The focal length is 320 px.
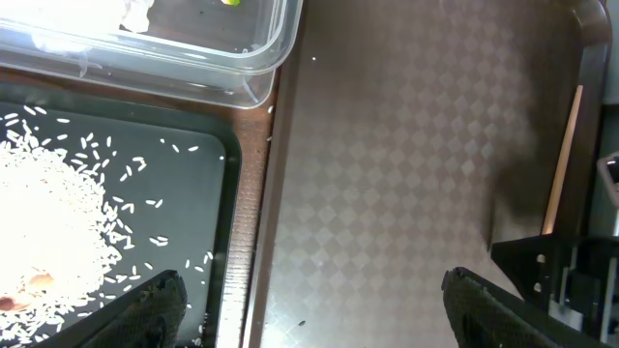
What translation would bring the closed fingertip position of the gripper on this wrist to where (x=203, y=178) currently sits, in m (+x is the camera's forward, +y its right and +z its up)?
(0.132, -0.077, 0.031)

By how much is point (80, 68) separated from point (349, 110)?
18.7cm

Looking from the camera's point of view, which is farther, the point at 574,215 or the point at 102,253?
the point at 574,215

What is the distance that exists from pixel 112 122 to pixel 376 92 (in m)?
0.195

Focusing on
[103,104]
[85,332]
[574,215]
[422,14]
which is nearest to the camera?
[85,332]

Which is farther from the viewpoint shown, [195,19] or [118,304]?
[195,19]

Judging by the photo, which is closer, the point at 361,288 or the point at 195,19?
the point at 195,19

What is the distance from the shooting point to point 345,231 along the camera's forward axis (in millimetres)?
257

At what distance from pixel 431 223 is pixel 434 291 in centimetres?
6.3

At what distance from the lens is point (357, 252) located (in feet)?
0.855

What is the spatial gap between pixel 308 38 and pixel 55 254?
0.761ft

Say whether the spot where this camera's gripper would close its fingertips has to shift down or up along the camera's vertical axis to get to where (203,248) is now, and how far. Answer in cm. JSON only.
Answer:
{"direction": "down", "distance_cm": 2.1}

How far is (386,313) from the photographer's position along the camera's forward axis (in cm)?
27.1

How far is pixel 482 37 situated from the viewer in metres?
0.276

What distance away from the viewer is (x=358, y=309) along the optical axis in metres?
0.265

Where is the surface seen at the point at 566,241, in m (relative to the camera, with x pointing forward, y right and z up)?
(0.211, 0.173, -0.045)

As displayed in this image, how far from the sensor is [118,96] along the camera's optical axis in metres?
0.209

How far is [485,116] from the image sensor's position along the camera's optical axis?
0.927 ft

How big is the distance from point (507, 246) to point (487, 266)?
0.041 meters

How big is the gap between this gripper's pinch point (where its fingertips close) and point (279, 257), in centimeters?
15.4

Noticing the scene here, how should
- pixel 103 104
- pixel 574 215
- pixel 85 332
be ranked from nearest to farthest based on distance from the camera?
1. pixel 85 332
2. pixel 103 104
3. pixel 574 215

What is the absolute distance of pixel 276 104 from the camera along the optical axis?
236 millimetres

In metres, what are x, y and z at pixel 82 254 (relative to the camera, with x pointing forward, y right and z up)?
(0.211, -0.155, -0.054)

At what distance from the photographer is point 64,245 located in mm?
207

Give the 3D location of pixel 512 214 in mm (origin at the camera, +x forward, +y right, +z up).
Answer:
(297, 191, -38)

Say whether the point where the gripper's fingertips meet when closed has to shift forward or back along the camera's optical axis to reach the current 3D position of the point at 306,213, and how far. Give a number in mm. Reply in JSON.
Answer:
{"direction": "forward", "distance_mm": 152}

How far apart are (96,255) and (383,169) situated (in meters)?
0.221
